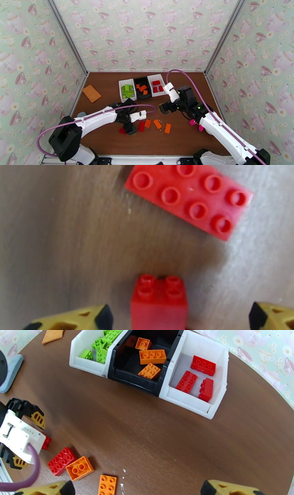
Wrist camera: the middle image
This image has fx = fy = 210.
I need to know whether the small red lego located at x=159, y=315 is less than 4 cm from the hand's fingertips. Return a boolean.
True
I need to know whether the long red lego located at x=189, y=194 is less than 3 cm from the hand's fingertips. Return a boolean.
False
